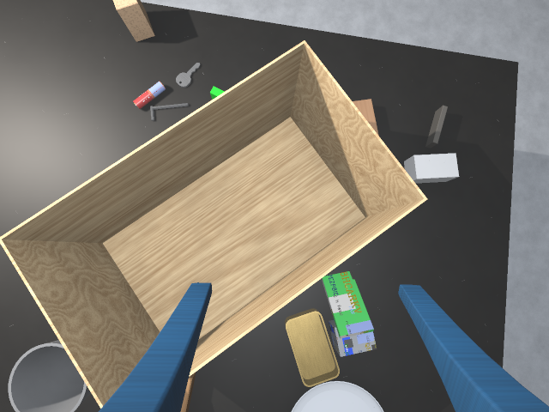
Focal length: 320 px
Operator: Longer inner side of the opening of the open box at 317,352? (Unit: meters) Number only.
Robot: 0.09
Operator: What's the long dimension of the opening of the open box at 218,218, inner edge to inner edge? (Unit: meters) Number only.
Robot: 0.33
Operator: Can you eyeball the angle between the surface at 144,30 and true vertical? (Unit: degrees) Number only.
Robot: 0
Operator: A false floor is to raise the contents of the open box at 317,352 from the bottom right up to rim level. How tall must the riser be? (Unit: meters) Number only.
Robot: 0.02
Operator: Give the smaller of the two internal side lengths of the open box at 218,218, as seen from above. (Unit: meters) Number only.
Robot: 0.19
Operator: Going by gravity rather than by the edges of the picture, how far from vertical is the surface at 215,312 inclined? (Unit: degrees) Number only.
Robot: 90
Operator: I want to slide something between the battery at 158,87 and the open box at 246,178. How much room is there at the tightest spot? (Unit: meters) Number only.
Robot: 0.14
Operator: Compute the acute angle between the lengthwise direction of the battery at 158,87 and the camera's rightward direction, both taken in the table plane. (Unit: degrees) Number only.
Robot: 41
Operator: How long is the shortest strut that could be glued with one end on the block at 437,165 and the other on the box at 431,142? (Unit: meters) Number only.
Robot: 0.02
